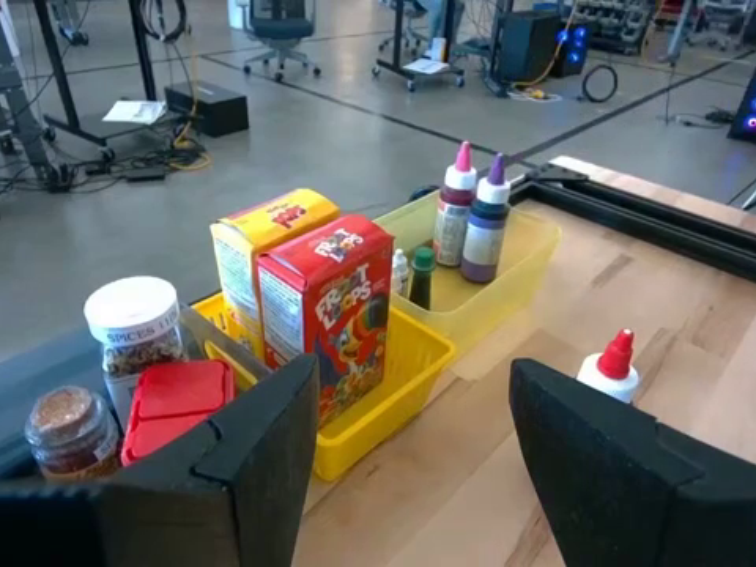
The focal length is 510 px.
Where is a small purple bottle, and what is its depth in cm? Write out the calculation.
Position in the image: (489, 207)
Opposite edges: (476, 282), (500, 154)
Apparent size = sqrt((500 - 476)^2 + (282 - 154)^2) = 130 px
Physical size ≈ 11.7 cm
Distance from the camera = focal length * physical size / apparent size = 510 * 11.7 / 130 = 45.9 cm
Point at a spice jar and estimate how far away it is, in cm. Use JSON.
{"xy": [73, 435], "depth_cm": 25.5}
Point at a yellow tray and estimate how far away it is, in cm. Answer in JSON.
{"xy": [419, 352], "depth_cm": 34.0}
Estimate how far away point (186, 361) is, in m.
0.262
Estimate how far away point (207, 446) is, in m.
0.066
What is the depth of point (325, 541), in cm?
27.5
